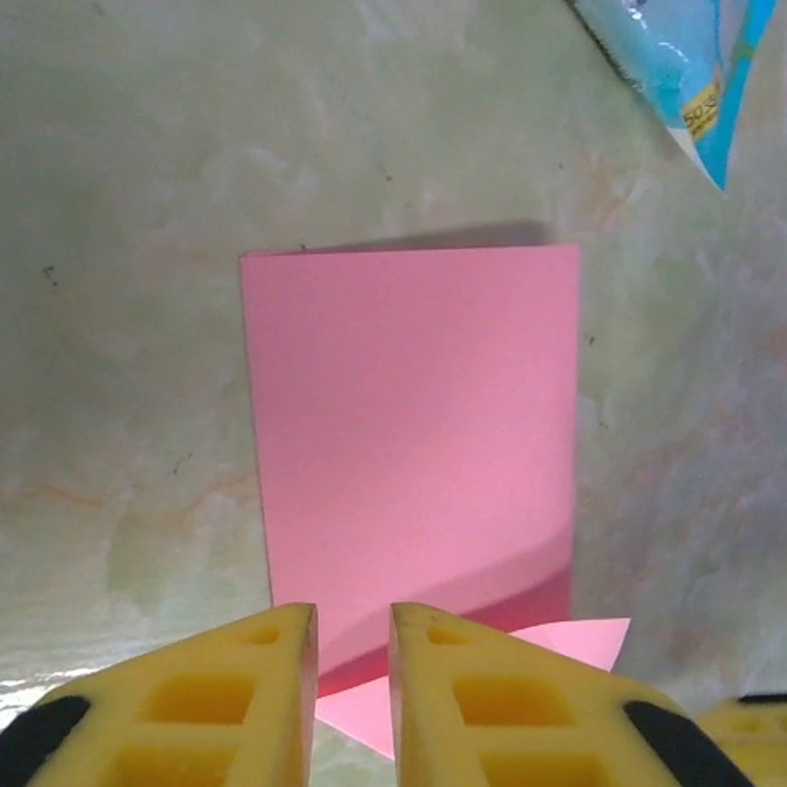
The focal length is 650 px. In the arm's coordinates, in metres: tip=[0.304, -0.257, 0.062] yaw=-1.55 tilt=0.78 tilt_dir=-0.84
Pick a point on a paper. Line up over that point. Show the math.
Paper: pixel (412, 427)
Where the gripper would land: (215, 527)
Gap right in the image ≈ 0.053 m
Gap up in the image ≈ 0.019 m
Image right, in the arm's axes = (cos(yaw), sin(yaw)) = (cos(-1.55), sin(-1.55)) = (0.021, -1.000)
Image up, in the arm's axes = (-sin(yaw), cos(yaw)) = (1.000, 0.021)
Move = gap right × image right + gap up × image up = 0.053 × (0.021, -1.000) + 0.019 × (1.000, 0.021) = (0.020, -0.053) m
Target = tip + move = (0.304, -0.257) + (0.020, -0.053) = (0.324, -0.310) m
Distance to move = √(0.020² + (-0.053)²) = 0.057 m
Lined up already (within 0.02 m)? 0.057 ≥ 0.02, so no
